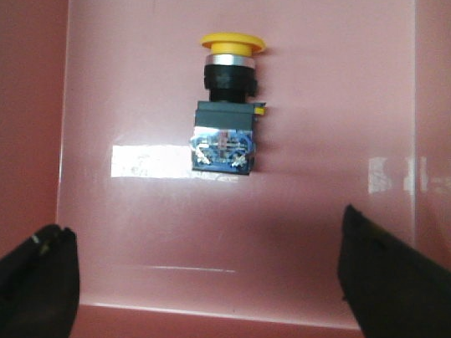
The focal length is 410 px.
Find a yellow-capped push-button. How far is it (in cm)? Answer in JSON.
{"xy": [222, 42], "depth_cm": 23.6}
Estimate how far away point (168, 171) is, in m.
0.268
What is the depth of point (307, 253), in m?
0.250
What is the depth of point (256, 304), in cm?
25.0
